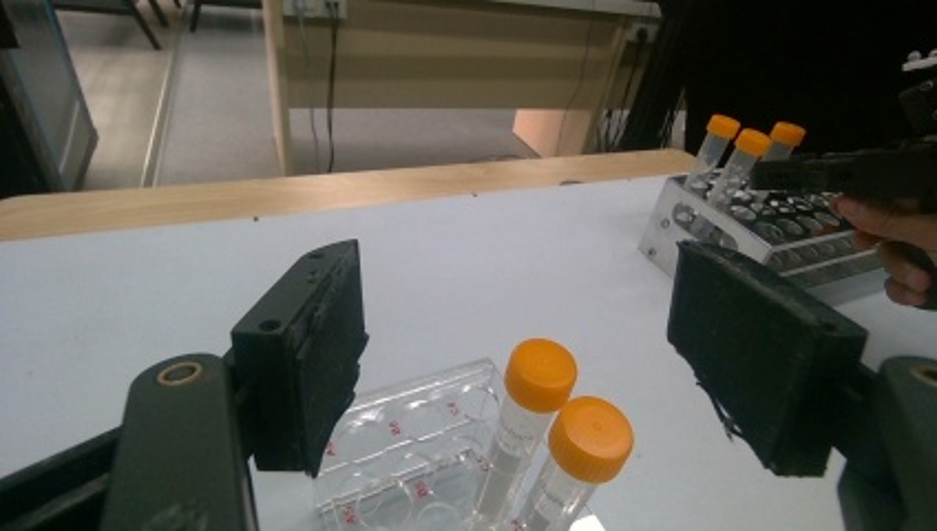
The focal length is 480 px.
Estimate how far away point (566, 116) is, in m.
1.867
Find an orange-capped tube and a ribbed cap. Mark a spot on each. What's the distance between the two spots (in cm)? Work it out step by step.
Orange-capped tube: pixel (542, 370), depth ≈ 14.2 cm
Ribbed cap: pixel (591, 439), depth ≈ 12.5 cm
Difference across the image ≈ 1.8 cm
Depth difference = 14.2 - 12.5 = 1.7 cm
Straight-line distance = √(difference across the image² + depth difference²) = √(1.8² + 1.7²) = 2.5 cm
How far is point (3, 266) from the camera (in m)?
0.307
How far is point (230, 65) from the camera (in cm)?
278.4
